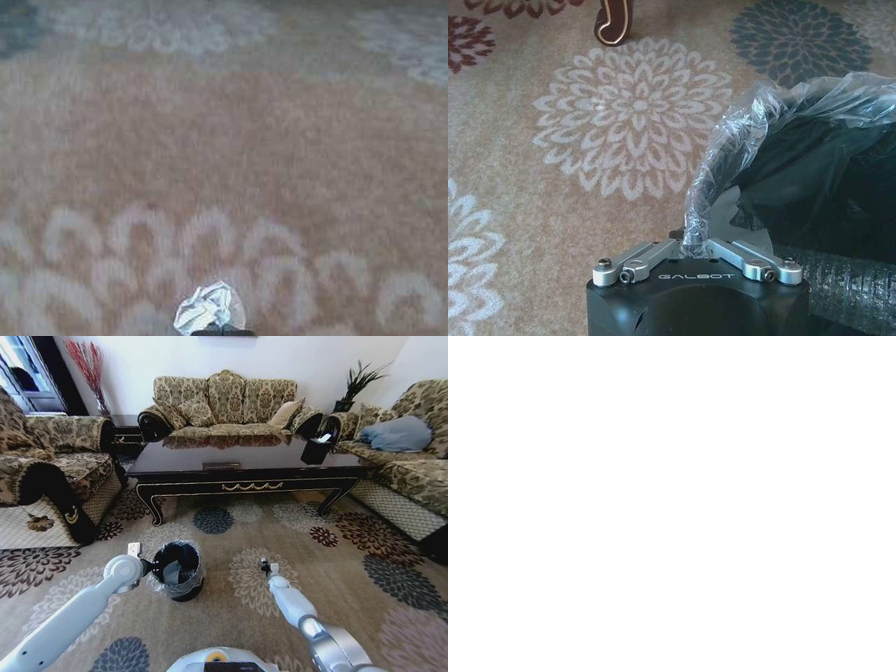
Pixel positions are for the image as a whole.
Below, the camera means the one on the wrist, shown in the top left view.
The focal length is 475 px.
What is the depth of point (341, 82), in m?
0.51
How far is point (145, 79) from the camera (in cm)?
47.2
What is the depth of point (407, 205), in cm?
34.5
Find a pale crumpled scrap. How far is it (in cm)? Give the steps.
Location: (208, 303)
Edge pixels: (176, 313), (242, 303)
Size in pixels = sqrt((242 - 176)^2 + (313 - 303)^2) = 67 px
Real size: about 3.3 cm
Depth = focal length * real size / size in pixels = 475 * 3.3 / 67 = 23.4 cm
